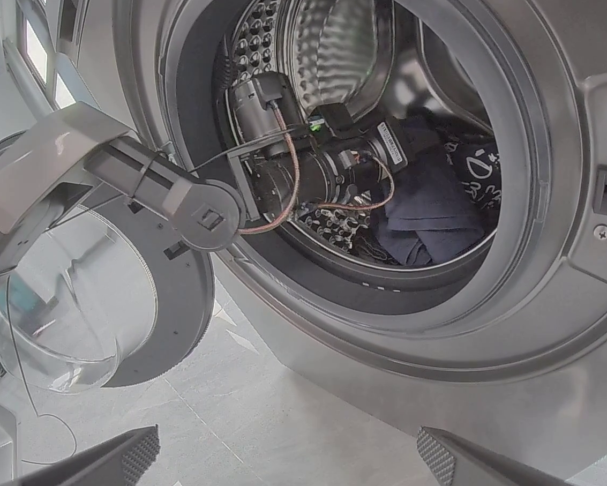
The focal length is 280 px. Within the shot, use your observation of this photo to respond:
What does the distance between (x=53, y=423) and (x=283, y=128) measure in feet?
4.558

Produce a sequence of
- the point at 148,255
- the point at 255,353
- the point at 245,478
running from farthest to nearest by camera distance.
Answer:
the point at 255,353 → the point at 245,478 → the point at 148,255

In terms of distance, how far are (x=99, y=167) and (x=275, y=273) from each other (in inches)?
8.82

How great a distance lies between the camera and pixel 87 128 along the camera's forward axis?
0.172m

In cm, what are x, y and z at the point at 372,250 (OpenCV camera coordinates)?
(8.8, 0.8, 35.3)

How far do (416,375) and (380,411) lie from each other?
0.688 feet

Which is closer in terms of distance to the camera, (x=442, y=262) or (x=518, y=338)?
(x=518, y=338)

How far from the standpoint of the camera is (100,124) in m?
0.182

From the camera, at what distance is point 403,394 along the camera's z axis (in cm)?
31.6

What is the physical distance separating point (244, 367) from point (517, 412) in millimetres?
640

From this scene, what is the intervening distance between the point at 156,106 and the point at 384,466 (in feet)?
2.024

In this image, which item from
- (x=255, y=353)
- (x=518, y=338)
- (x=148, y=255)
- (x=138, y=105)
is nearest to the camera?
(x=518, y=338)

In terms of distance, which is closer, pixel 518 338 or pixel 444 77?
pixel 518 338

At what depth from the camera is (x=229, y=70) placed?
24.7 centimetres

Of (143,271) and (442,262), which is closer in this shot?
(442,262)

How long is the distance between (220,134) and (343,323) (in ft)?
0.844

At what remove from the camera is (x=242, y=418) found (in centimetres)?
55.1

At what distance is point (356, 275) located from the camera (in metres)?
0.333

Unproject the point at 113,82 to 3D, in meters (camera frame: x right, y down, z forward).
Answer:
(-0.216, -0.198, 0.266)

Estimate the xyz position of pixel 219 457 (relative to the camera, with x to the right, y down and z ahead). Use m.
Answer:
(-0.181, 0.465, 0.477)

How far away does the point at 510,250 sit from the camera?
133mm

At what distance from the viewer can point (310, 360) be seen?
0.464 metres

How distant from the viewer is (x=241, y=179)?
0.721ft
